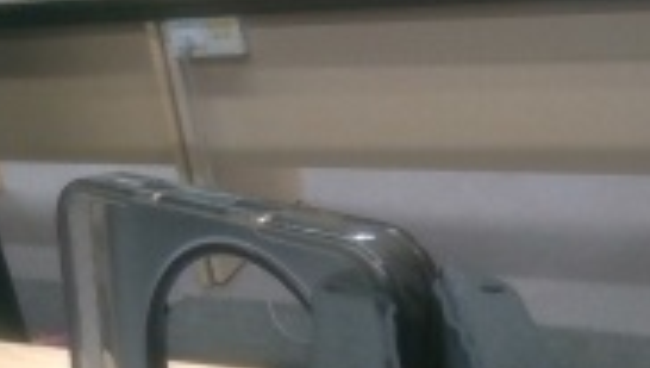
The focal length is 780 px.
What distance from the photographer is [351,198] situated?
95.35 inches

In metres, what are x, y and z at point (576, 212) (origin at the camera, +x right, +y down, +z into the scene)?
(0.713, 0.083, 2.194)

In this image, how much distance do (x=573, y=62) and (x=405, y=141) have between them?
0.383 m

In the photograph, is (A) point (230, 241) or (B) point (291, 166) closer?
(A) point (230, 241)

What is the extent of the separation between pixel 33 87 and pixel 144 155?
311mm

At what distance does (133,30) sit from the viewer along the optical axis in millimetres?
1774

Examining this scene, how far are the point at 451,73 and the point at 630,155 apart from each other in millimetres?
403

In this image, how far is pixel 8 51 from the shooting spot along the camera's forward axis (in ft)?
6.235

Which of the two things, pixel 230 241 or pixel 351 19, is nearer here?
pixel 230 241

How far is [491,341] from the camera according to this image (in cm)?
8.4

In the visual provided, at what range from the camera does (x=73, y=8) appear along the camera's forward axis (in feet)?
5.265

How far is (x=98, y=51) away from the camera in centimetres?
182.7

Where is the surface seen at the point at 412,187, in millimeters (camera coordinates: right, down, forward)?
(275, 16, 2447)

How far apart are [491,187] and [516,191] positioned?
76 mm

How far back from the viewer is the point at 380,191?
2453 millimetres

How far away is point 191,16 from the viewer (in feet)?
5.257

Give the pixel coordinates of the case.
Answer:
[169,366]

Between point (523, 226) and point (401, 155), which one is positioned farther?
point (523, 226)
